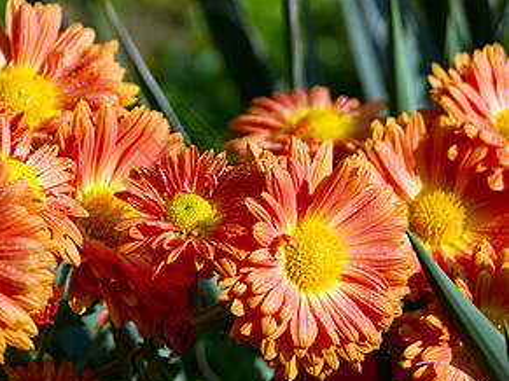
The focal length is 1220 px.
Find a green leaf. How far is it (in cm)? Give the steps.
Location: (144, 74)
Endpoints: (104, 0), (188, 144)
Size in pixels = sqrt((188 - 104)^2 + (144 - 0)^2) = 167 px
True size: about 4.6 cm
Depth = focal length * true size / size in pixels = 1220 * 4.6 / 167 = 33.6 cm
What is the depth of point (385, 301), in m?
0.263
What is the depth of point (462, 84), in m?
0.302
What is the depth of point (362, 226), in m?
0.274
